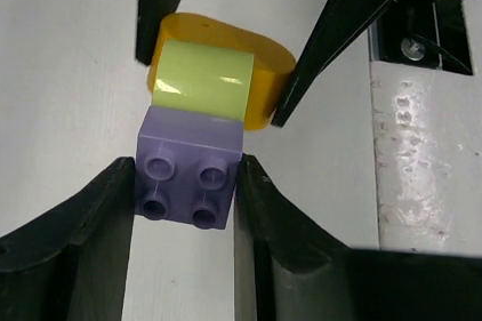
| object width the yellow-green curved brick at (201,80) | 3.1cm |
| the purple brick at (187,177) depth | 13.4cm |
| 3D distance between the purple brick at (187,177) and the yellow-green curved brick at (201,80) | 3.3cm |
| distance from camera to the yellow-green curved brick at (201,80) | 14.6cm |
